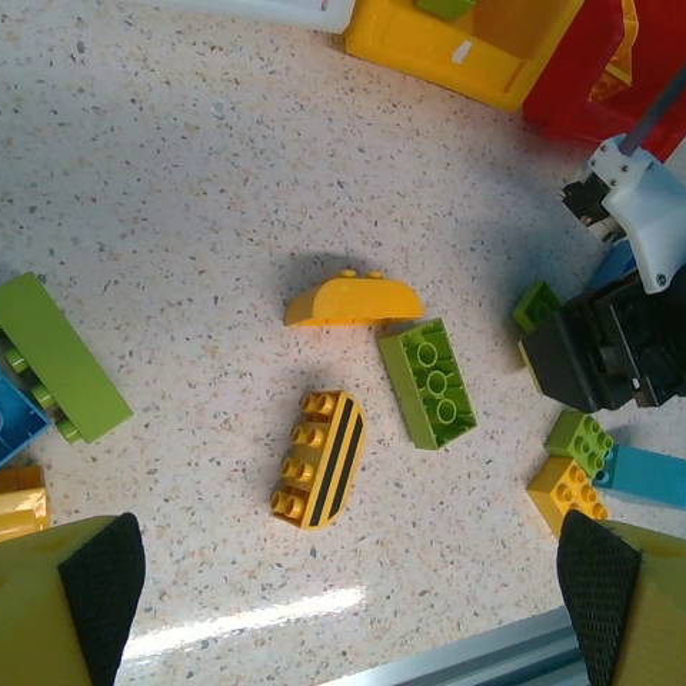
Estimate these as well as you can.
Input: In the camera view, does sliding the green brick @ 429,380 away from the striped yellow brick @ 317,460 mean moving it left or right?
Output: right
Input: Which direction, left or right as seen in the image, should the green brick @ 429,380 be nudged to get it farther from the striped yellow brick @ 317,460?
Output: right
